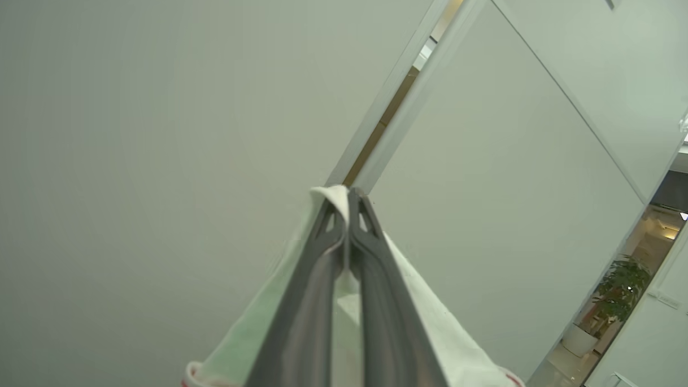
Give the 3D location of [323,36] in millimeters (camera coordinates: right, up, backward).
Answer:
(-33, 262, -447)

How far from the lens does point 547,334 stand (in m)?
0.94

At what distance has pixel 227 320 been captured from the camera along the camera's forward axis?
21.22 inches

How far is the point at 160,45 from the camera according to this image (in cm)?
37.7

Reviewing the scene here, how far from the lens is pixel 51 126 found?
1.183ft

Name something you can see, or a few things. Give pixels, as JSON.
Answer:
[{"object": "garment", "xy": [432, 326]}]

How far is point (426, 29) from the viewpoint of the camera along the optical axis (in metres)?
0.50

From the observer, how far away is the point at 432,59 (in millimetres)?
516

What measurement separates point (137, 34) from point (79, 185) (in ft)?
0.79

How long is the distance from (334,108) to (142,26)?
1.013 ft

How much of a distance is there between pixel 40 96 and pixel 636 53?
1.29 m

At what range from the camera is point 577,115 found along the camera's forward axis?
69.3cm

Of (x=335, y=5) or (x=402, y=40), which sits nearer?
(x=335, y=5)

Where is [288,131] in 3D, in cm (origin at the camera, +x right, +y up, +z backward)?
(-9.6, 10.7, -47.4)

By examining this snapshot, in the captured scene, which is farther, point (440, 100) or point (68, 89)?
point (440, 100)

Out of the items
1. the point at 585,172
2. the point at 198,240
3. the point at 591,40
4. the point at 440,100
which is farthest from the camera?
the point at 585,172

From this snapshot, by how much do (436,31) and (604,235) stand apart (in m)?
0.88

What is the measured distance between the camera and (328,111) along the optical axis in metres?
0.49
